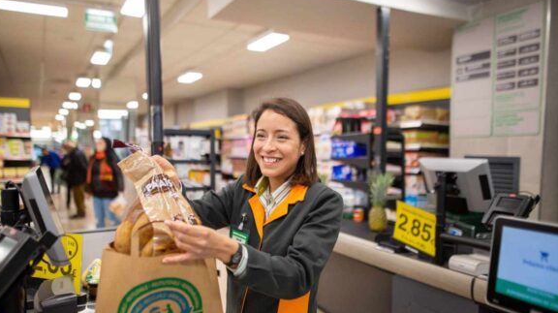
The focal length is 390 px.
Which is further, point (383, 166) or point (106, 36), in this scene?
point (106, 36)

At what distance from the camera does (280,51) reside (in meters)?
8.04

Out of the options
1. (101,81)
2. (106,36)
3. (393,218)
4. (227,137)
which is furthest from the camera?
(101,81)

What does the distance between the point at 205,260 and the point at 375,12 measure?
4.62 metres

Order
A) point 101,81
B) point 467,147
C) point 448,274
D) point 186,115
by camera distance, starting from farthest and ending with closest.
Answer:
point 186,115
point 101,81
point 467,147
point 448,274

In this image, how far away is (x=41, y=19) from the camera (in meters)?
6.10

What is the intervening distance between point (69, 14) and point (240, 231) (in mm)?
5925

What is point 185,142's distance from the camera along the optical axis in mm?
5339

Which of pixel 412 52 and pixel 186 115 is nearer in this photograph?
pixel 412 52

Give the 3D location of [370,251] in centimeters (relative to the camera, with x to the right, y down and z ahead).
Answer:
(64, 67, 277)

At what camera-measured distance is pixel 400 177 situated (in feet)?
16.9

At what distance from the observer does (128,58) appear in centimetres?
883

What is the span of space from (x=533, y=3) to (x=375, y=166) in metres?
2.67

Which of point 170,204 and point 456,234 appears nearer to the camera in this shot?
point 170,204

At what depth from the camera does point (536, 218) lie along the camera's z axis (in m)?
4.72

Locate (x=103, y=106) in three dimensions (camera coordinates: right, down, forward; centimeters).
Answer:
(-737, -211, 1594)

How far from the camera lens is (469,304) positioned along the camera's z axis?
2072 mm

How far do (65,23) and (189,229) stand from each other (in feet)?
22.2

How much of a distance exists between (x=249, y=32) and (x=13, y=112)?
398cm

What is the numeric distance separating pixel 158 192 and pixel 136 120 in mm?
19827

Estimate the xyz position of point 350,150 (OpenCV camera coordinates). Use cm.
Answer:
(91, -8, 503)

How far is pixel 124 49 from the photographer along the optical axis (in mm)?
8276

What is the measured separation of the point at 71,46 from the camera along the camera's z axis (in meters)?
7.83
